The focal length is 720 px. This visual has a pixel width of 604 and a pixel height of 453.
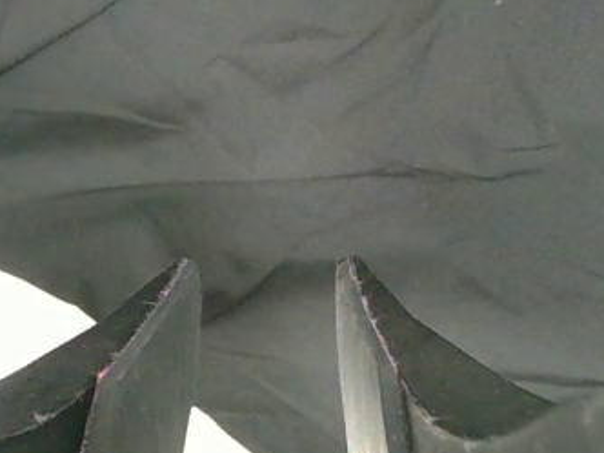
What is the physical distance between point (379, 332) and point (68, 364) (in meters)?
0.042

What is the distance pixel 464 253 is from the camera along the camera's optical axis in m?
0.262

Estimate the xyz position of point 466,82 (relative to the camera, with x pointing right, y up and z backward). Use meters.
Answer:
(0.054, 0.048, -0.236)

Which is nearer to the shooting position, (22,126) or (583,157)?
(583,157)

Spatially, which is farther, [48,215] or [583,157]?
[48,215]

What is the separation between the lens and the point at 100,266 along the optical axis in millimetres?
293

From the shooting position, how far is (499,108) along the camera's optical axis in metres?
0.236

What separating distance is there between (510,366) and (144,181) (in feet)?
0.509

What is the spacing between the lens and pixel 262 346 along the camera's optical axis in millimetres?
284

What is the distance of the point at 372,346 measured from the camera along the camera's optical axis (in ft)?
0.321

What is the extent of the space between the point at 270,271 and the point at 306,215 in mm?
27

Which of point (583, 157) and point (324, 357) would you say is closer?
point (583, 157)

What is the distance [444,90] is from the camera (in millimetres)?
239

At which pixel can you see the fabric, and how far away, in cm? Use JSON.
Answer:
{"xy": [435, 11], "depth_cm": 23.5}

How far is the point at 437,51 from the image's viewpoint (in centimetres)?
23.6

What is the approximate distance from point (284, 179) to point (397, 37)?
6.5cm

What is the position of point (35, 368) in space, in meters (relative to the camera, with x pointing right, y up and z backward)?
(-0.034, -0.018, -0.091)

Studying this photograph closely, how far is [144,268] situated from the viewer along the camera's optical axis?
0.289 m
